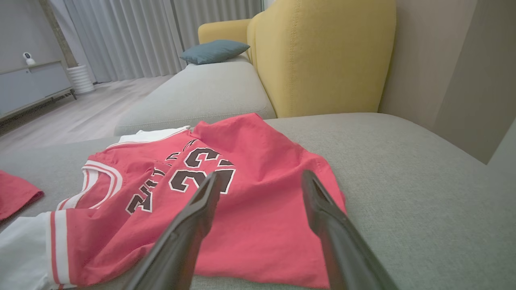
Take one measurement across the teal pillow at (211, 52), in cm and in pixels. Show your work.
Actual span ≈ 53.7 cm
Opposite edges: (184, 59), (246, 44)
Span in pixels = √((246 − 184)² + (59 − 44)²) = 64 px
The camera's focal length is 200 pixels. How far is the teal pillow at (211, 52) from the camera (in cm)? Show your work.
Depth = focal length × actual span ÷ span in pixels = 200 × 53.7 ÷ 64 = 167.8 cm
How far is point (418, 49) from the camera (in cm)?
47.8
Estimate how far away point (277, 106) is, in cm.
70.4
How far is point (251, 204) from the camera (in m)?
0.233
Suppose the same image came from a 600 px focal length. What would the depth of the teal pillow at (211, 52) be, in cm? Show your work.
Depth = focal length × actual span ÷ span in pixels = 600 × 53.7 ÷ 64 = 503.4 cm
